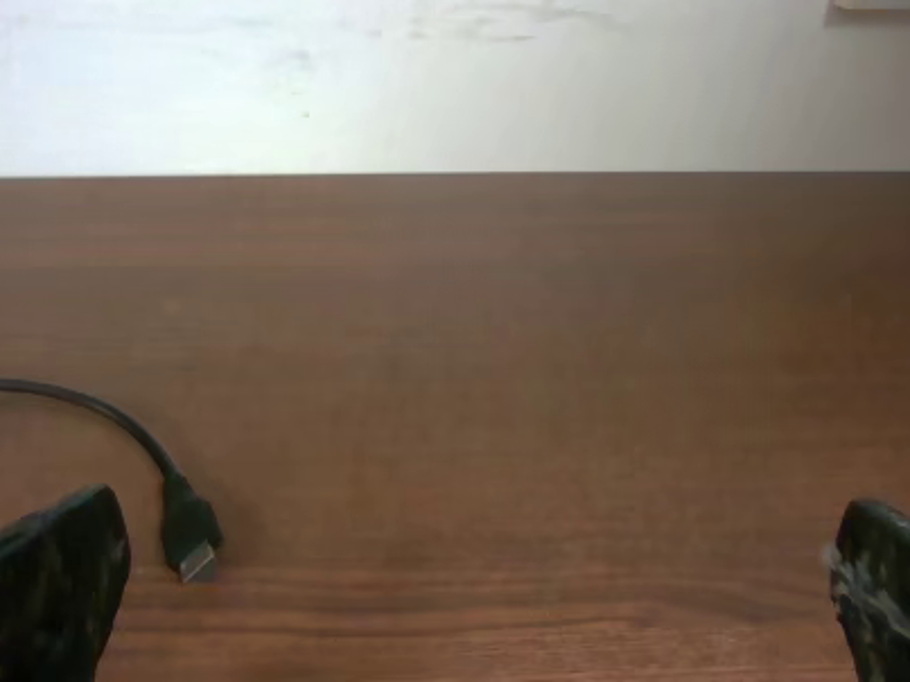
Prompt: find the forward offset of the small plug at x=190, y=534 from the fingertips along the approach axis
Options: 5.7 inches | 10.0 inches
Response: 5.7 inches

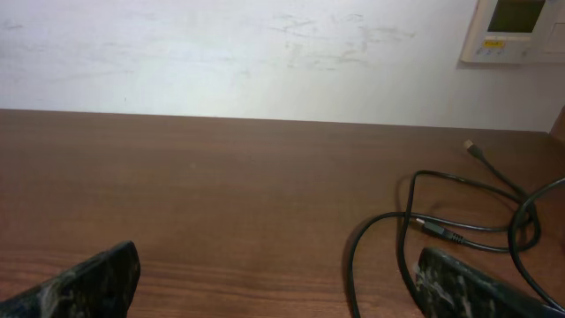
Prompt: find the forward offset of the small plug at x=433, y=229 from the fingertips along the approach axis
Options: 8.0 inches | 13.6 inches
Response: 8.0 inches

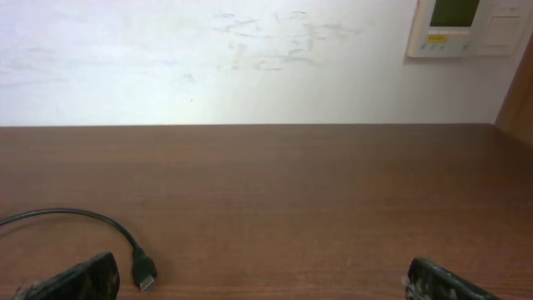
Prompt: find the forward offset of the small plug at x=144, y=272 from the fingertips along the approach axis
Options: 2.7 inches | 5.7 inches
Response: 5.7 inches

